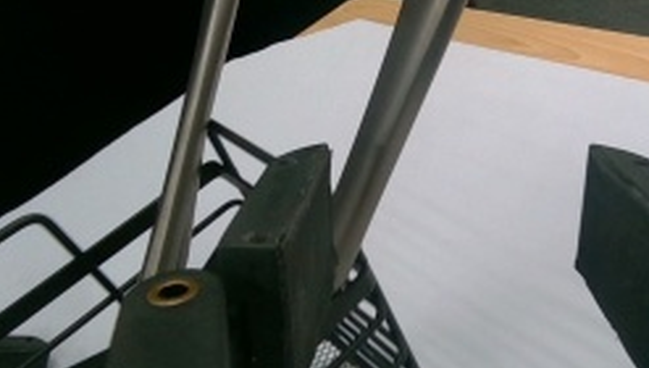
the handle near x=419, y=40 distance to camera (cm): 10
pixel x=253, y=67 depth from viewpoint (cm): 54
